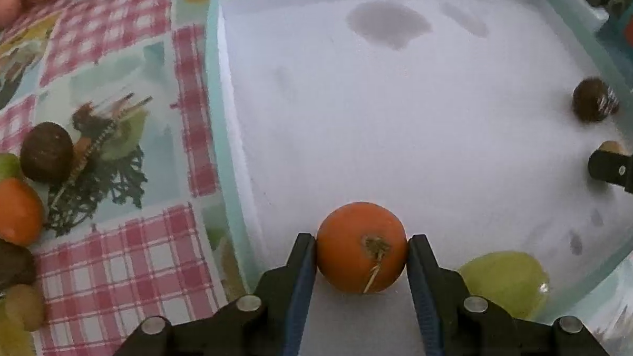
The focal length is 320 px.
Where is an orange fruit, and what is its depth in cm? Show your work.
Position in the image: (362, 242)
Endpoints: (360, 293), (363, 202)
Size in the image = √((363 − 360)² + (293 − 202)²) = 91 px
Physical size ≈ 3.3 cm
Depth = focal length × physical size / size in the image = 320 × 3.3 / 91 = 11.6 cm
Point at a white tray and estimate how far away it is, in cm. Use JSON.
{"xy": [411, 89], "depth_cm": 18.4}
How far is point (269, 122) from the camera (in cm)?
16.0
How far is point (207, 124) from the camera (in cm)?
16.2
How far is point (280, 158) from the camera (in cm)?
15.2
